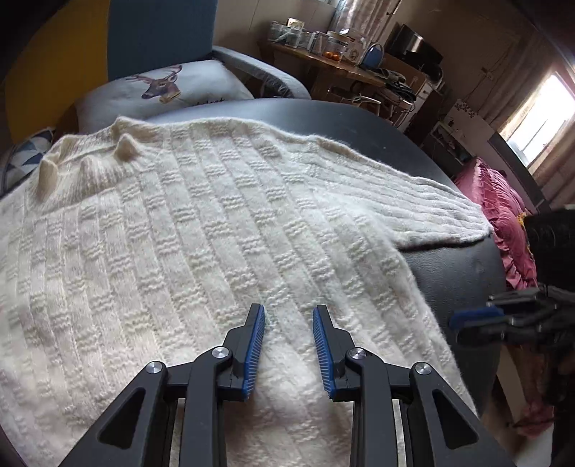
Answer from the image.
**I want the one farther from the camera, point x=305, y=319 or point x=369, y=354.**
point x=305, y=319

**i need the depth for point x=374, y=132**
roughly 35.0 cm

**Report the depth value at point x=164, y=250.**
roughly 12.0 cm

**What distance is point x=384, y=284 from the camera at?**
roughly 14.6 cm

